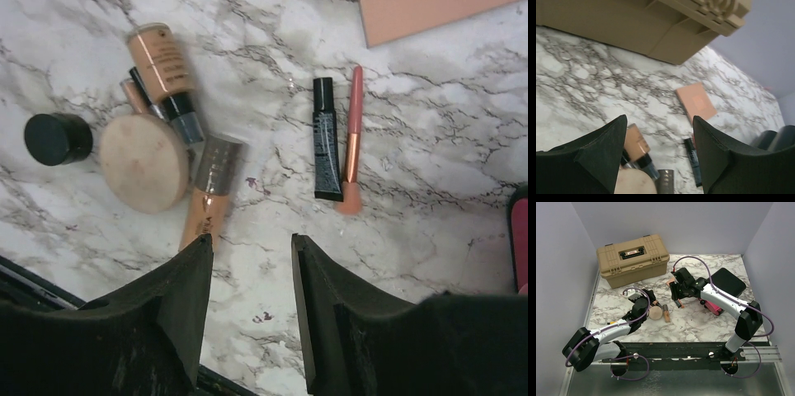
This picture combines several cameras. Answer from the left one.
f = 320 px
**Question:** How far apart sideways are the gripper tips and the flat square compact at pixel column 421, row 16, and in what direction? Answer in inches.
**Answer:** right by 4.6

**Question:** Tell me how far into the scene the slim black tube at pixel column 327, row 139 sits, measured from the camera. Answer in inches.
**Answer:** 9.9

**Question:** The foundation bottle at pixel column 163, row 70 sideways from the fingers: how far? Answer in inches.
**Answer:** left by 2.8

